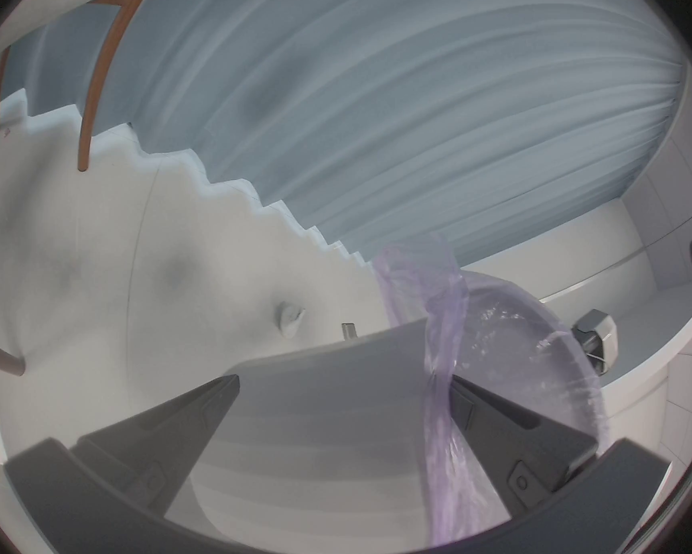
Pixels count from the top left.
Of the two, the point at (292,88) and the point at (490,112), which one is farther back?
the point at (490,112)
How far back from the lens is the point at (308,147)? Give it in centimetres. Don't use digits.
fifty-five centimetres
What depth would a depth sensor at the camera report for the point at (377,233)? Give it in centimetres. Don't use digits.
one hundred five centimetres
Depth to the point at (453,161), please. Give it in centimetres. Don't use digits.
sixty-seven centimetres
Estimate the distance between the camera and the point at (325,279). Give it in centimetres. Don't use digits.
eighty-nine centimetres
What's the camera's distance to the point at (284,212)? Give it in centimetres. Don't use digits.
seventy-nine centimetres
